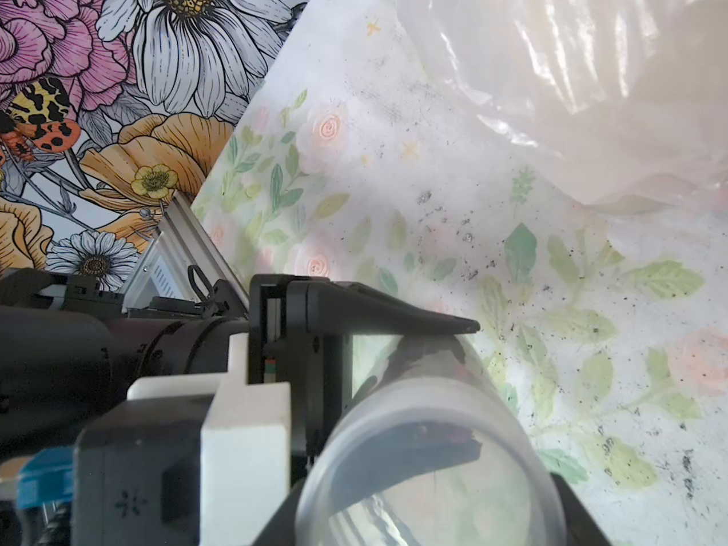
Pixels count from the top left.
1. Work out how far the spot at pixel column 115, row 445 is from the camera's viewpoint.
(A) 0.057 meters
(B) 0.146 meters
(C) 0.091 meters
(C)
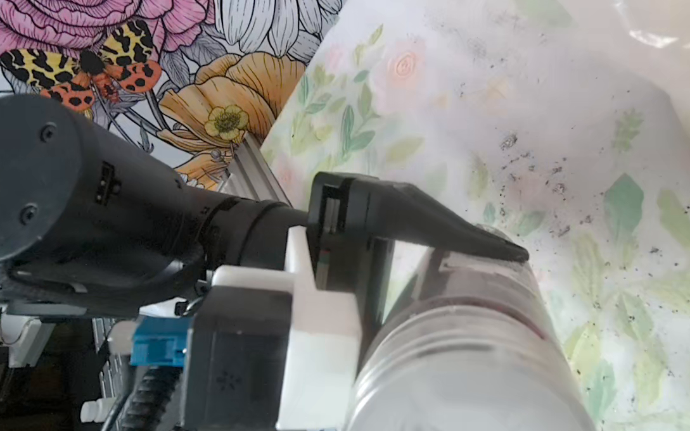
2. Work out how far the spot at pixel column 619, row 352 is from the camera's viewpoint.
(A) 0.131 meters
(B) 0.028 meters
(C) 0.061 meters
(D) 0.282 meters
(D)
